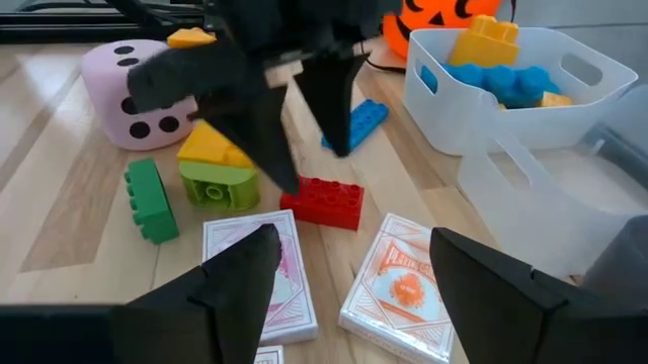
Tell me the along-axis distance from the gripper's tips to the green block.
0.119 m

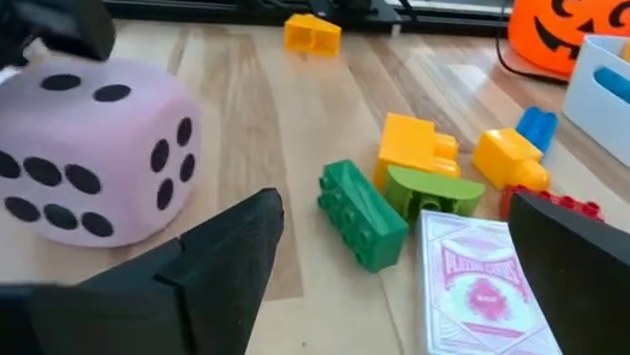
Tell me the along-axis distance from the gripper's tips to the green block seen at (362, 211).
0.095 m

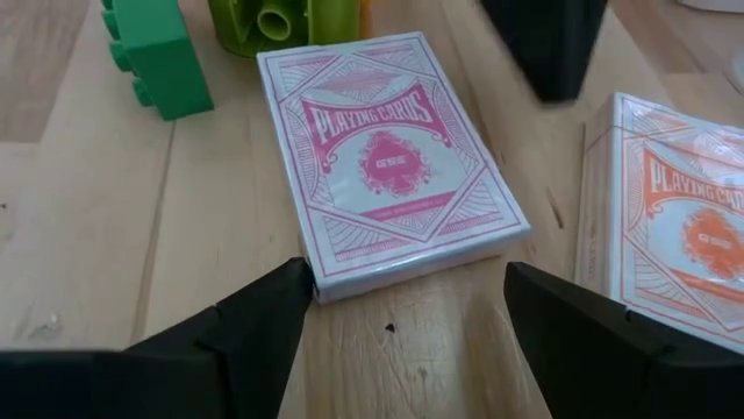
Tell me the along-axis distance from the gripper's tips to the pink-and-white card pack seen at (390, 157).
0.021 m

